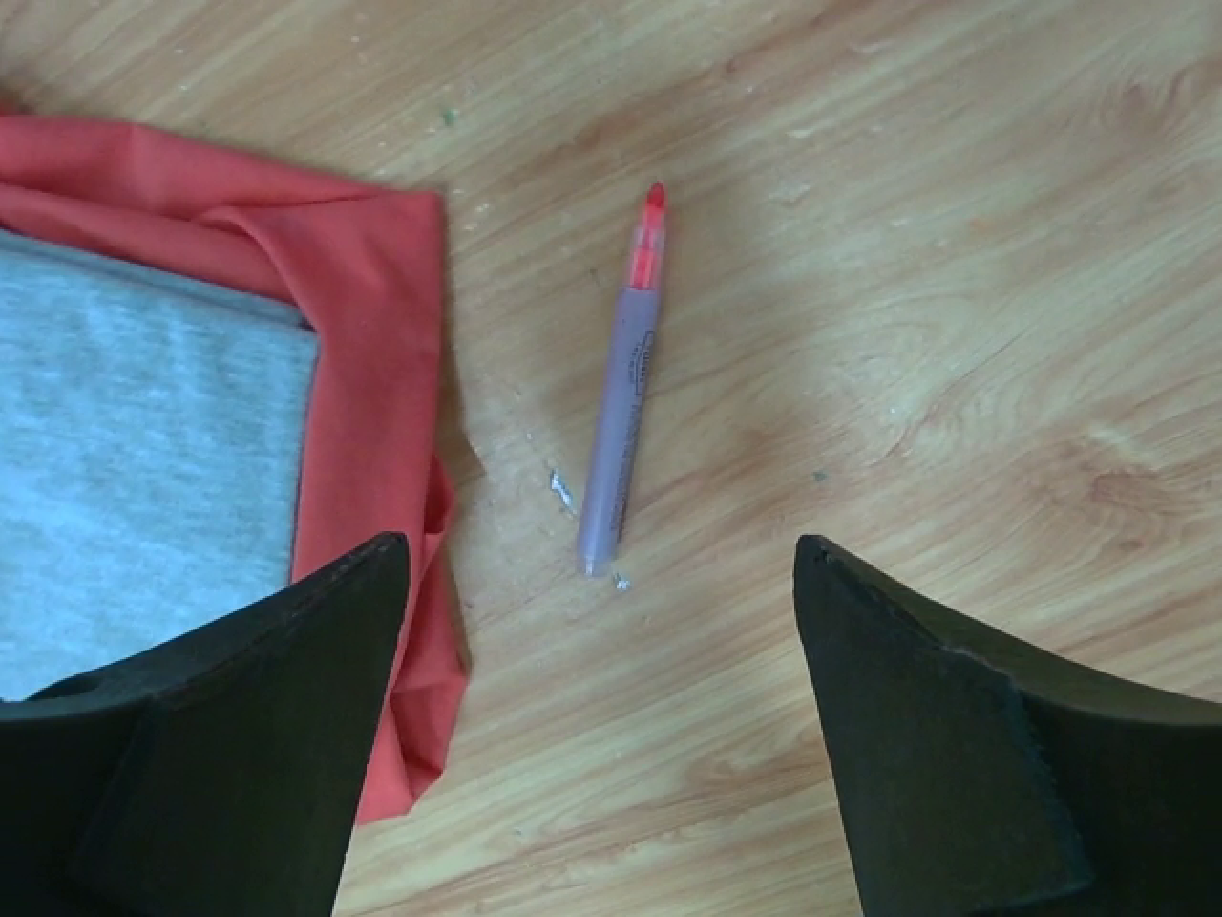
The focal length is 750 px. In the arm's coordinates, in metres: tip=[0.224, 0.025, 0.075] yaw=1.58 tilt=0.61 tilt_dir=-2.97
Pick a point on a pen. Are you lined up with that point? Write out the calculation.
Pen: pixel (604, 501)
Spot straight below the gripper: (605, 472)
Gap right in the picture: about 0.000 m
Gap up in the picture: about -0.008 m
Picture right, in the arm's axes = (cos(yaw), sin(yaw)) = (cos(1.58), sin(1.58)) = (-0.009, 1.000)
Picture up, in the arm's axes = (-sin(yaw), cos(yaw)) = (-1.000, -0.009)
Move = gap right * picture right + gap up * picture up = 0.000 * (-0.009, 1.000) + (-0.008) * (-1.000, -0.009) = (0.008, 0.000) m
Goal = tip + move = (0.224, 0.025) + (0.008, 0.000) = (0.232, 0.025) m
Length of the move = sqrt(0.008^2 + 0.000^2) = 0.008 m
Lined up (within 0.02 m)? 0.008 < 0.02, so yes
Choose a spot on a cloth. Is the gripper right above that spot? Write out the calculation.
Cloth: pixel (346, 249)
Spot straight below the gripper: (605, 472)
Gap right in the picture: about -0.063 m
Gap up in the picture: about 0.059 m
Picture right, in the arm's axes = (cos(yaw), sin(yaw)) = (cos(1.58), sin(1.58)) = (-0.009, 1.000)
Picture up, in the arm's axes = (-sin(yaw), cos(yaw)) = (-1.000, -0.009)
Move = gap right * picture right + gap up * picture up = -0.063 * (-0.009, 1.000) + 0.059 * (-1.000, -0.009) = (-0.058, -0.064) m
Goal = tip + move = (0.224, 0.025) + (-0.058, -0.064) = (0.166, -0.039) m
Length of the move = sqrt((-0.058)^2 + (-0.064)^2) = 0.086 m
Lined up (within 0.02 m)? 0.086 >= 0.02, so no
